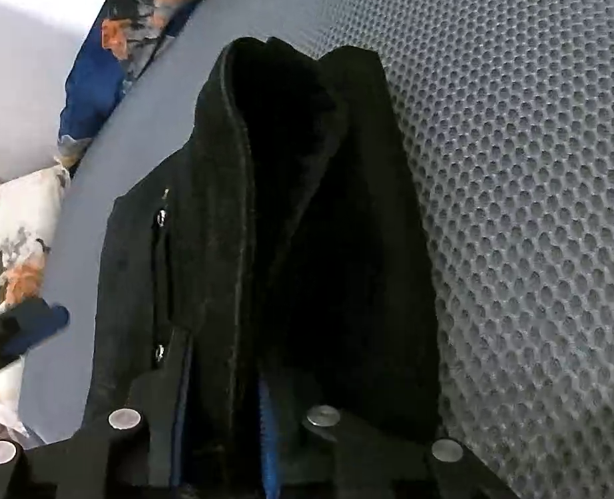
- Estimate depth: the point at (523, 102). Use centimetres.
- Estimated at 13.0 cm.
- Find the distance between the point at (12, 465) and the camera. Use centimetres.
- Estimated at 5.3 cm.
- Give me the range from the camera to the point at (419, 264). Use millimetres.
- Close to 133 mm.
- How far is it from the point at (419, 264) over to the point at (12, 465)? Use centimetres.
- It's about 12.5 cm.
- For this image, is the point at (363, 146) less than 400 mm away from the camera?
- yes
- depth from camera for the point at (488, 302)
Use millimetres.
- Close to 122 mm.
